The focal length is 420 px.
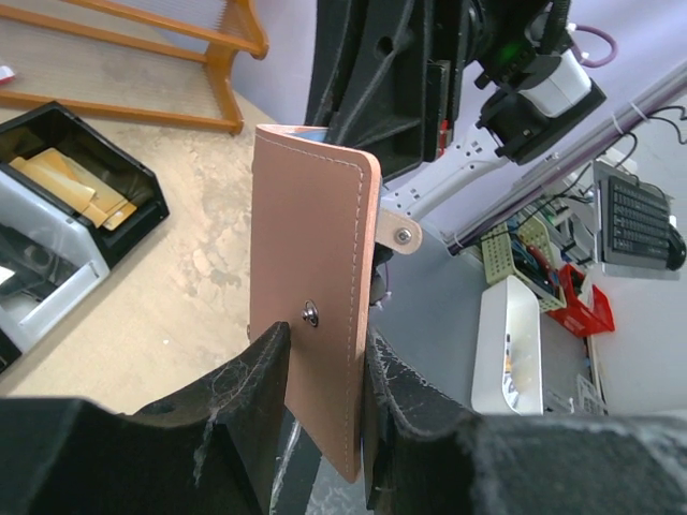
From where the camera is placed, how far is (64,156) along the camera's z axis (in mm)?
536

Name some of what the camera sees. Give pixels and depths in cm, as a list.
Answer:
- metal snap (310,313): 14.3 cm

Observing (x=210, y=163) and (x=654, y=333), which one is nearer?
(x=210, y=163)

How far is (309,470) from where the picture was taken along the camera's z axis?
53.1 centimetres

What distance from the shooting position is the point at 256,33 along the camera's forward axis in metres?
0.681

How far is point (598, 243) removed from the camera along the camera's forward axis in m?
0.686

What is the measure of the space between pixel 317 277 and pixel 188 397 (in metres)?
0.065

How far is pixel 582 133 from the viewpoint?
0.782m

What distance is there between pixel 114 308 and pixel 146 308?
0.036 meters

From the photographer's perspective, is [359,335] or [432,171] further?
[432,171]

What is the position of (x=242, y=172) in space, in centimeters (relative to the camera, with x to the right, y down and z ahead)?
(-18.9, -15.7, 73.9)

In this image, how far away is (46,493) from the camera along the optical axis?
30 millimetres

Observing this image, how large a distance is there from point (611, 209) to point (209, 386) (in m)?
0.774

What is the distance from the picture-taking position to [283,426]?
54.1cm

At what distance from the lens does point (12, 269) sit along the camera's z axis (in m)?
0.440

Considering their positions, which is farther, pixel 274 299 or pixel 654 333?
pixel 654 333

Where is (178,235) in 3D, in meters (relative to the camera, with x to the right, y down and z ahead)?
(-0.245, -0.037, 0.599)

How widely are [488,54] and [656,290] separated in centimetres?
325.9
